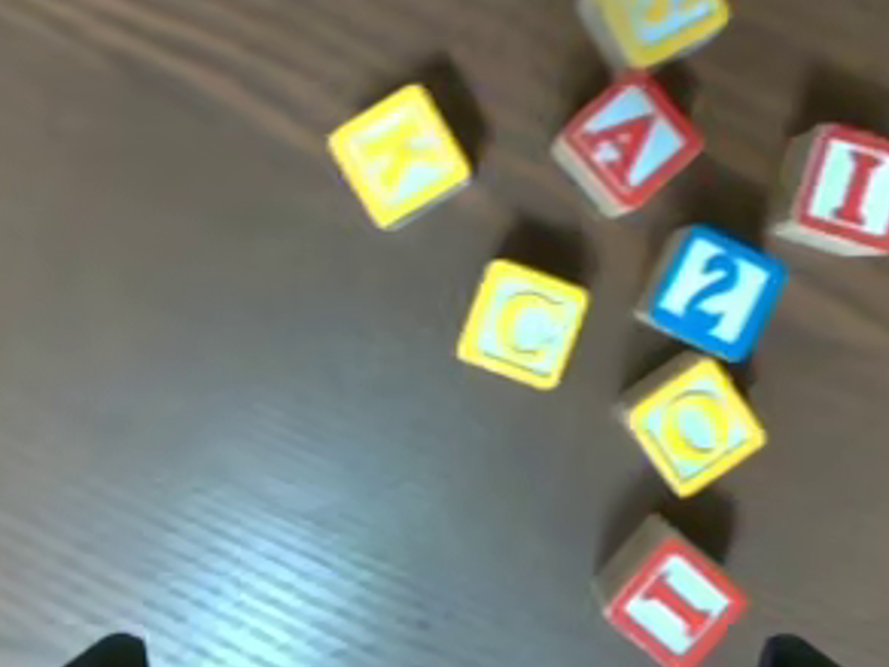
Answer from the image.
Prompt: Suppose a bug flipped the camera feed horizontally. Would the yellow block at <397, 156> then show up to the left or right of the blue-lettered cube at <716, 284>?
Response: right

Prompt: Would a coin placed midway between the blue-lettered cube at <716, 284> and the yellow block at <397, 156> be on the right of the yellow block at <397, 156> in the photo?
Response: yes

